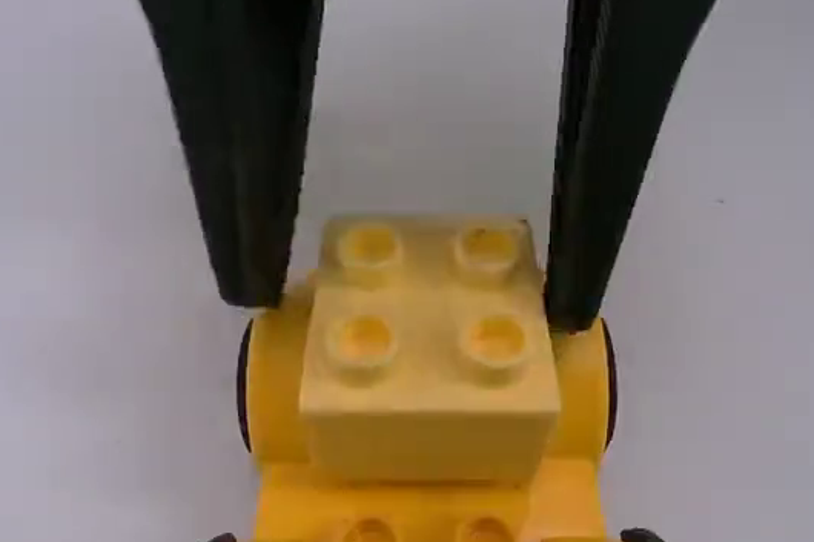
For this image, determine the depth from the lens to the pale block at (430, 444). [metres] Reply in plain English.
The pale block at (430, 444) sits 0.08 metres from the camera.
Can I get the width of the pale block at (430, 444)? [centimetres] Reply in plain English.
The width across the pale block at (430, 444) works out to 3 centimetres.
